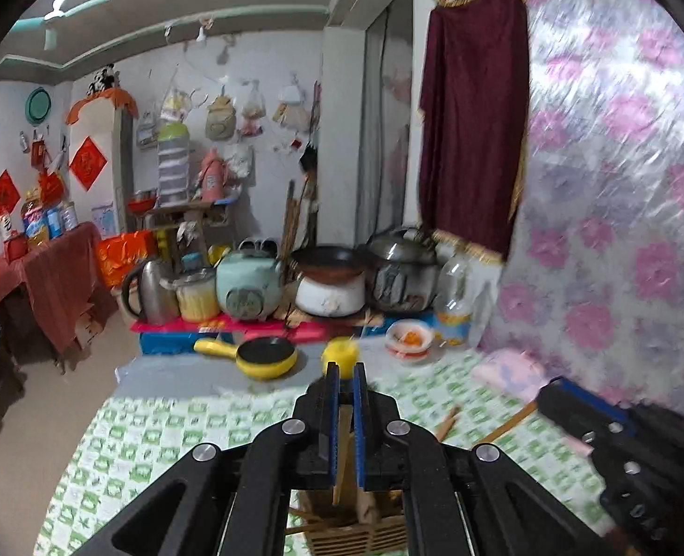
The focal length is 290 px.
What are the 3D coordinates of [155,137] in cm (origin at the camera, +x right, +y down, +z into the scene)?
(-150.3, -117.1, 176.3)

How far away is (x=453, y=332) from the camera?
0.711 m

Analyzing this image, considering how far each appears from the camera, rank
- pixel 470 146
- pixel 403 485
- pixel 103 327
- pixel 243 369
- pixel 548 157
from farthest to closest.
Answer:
pixel 103 327, pixel 470 146, pixel 243 369, pixel 548 157, pixel 403 485

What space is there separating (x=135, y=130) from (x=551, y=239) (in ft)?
8.944

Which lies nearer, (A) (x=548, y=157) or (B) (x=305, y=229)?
(A) (x=548, y=157)

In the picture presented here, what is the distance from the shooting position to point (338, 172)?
2.099 metres

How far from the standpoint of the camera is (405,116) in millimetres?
2001

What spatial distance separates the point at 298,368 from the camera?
2.206 ft

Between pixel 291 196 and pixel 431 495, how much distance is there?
2364mm

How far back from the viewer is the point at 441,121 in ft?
2.906

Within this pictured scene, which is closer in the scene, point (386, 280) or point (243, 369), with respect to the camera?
point (243, 369)

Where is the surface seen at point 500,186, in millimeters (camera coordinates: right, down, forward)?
(368, -221, 577)

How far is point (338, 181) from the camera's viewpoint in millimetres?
2127

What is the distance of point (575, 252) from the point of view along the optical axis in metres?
0.437

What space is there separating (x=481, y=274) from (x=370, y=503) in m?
0.753

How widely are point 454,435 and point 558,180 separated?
21.81 inches

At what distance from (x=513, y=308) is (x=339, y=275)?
1.605ft

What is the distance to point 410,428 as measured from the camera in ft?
0.259

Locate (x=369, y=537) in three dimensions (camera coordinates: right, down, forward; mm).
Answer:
(29, 274, 211)

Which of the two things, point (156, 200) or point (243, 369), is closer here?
point (243, 369)

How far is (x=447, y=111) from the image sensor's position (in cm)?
84.5

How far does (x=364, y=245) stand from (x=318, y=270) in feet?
0.876

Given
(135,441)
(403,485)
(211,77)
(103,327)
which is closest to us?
(403,485)
